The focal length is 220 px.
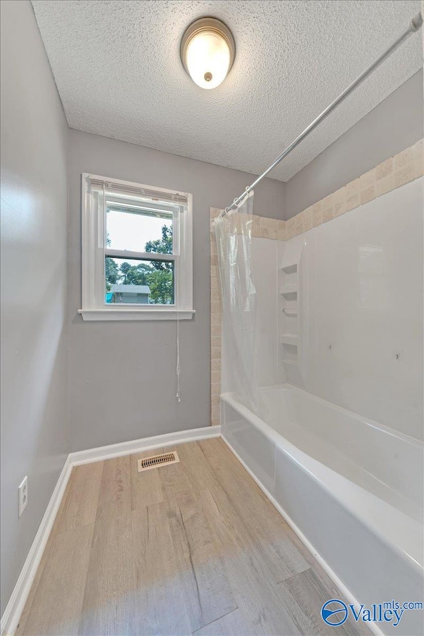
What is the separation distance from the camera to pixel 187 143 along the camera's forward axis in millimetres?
1713

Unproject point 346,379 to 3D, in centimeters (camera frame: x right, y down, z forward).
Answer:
(96, 44, 158)

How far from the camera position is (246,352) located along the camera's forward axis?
1749mm

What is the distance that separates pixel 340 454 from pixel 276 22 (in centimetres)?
243

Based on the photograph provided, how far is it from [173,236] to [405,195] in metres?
1.53

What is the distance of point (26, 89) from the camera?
2.96 ft

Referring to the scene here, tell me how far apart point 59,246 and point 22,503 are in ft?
4.14

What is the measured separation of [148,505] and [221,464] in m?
0.53

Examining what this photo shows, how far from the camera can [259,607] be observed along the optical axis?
2.65 feet

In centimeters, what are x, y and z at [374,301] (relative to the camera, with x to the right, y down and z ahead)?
(102, -10, 139)

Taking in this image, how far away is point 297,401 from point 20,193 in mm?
2226

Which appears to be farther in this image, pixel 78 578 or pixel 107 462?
pixel 107 462

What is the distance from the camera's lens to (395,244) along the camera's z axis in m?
1.28

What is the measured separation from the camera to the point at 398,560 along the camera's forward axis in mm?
674

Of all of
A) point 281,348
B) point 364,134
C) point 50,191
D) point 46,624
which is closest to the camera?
point 46,624

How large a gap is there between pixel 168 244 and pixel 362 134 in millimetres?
1556

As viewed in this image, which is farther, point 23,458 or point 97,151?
point 97,151

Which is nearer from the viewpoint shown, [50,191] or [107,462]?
[50,191]

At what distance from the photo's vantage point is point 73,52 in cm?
113

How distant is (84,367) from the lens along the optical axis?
1600 millimetres

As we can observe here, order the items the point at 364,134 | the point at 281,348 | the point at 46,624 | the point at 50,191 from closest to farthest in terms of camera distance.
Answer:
the point at 46,624 < the point at 50,191 < the point at 364,134 < the point at 281,348

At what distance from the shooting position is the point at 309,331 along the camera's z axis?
1900 mm

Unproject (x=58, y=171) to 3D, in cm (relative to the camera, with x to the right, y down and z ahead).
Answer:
(-91, -87, 132)
